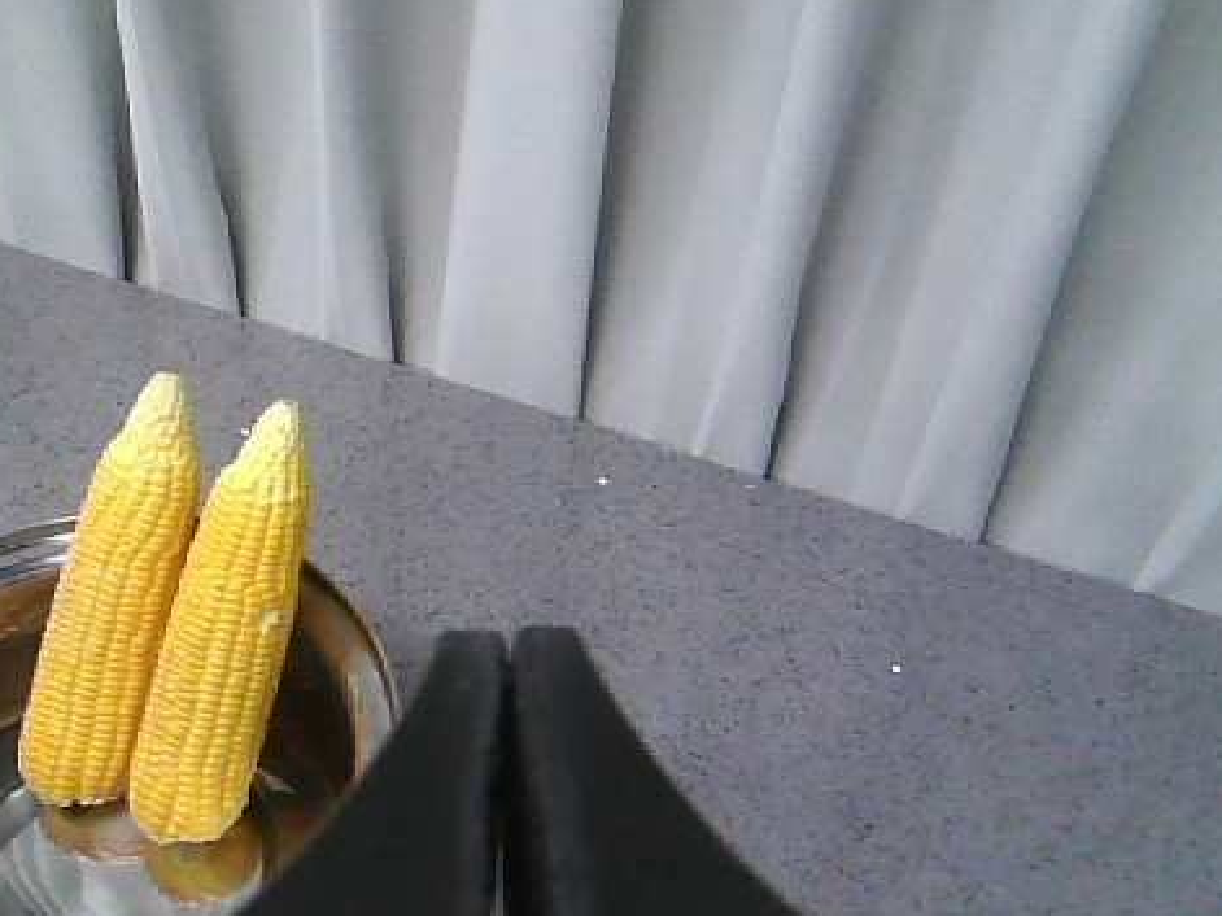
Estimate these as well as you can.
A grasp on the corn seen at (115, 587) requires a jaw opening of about 43 mm.
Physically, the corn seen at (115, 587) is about 176 mm in length.
